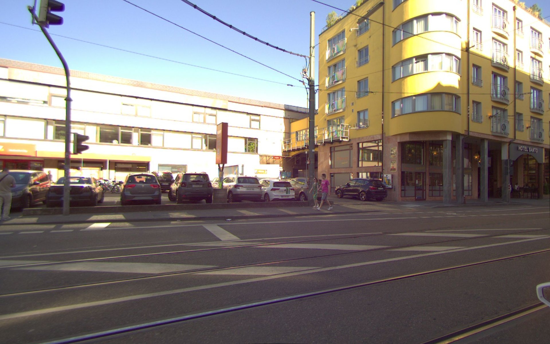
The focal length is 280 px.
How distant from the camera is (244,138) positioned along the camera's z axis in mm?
37944

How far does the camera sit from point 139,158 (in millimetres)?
27559

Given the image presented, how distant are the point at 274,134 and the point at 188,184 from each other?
2397cm

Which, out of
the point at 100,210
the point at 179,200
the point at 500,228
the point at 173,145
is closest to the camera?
the point at 500,228

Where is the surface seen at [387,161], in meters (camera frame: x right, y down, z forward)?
(8.85, -1.00, 22.68)

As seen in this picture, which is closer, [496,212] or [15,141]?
[496,212]

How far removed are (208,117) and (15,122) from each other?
17396 mm

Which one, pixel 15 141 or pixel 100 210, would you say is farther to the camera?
pixel 15 141

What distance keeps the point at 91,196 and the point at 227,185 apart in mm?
6516

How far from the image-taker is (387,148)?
891 inches

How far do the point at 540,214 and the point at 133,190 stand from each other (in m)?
19.4

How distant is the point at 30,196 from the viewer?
39.2 feet

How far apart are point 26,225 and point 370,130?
22.7m

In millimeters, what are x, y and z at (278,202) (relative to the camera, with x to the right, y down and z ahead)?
(102, 1509, 15758)

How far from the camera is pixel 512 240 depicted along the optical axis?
291 inches

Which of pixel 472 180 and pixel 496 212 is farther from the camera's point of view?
pixel 472 180

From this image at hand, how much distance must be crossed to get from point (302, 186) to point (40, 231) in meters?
13.3

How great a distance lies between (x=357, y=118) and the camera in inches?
1016

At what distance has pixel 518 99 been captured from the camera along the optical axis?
25.7m

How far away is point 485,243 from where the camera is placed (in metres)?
6.90

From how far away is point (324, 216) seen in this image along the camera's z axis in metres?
12.7

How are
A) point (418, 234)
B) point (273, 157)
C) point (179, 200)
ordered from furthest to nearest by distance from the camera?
point (273, 157) > point (179, 200) > point (418, 234)

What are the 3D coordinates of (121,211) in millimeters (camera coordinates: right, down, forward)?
(-6616, 1511, 11992)
